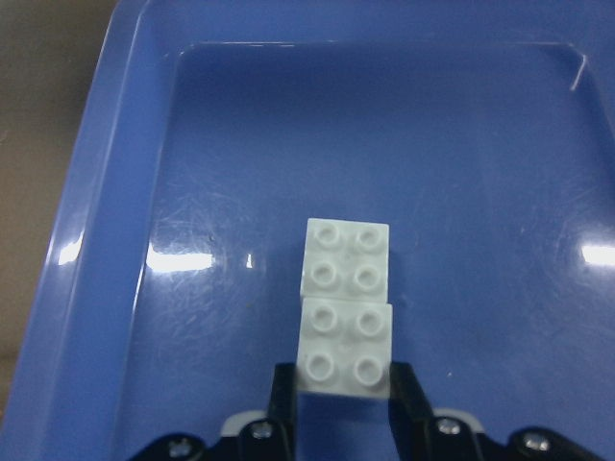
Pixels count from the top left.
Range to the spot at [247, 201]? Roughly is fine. approximately 8 inches
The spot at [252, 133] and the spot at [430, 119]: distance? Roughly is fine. approximately 3 inches
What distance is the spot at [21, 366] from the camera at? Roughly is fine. approximately 6 inches
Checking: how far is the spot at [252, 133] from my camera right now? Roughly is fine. approximately 9 inches
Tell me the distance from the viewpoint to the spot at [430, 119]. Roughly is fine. approximately 9 inches
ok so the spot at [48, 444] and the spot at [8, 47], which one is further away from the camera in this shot the spot at [8, 47]
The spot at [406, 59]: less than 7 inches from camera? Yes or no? no
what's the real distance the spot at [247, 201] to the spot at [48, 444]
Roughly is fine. approximately 5 inches
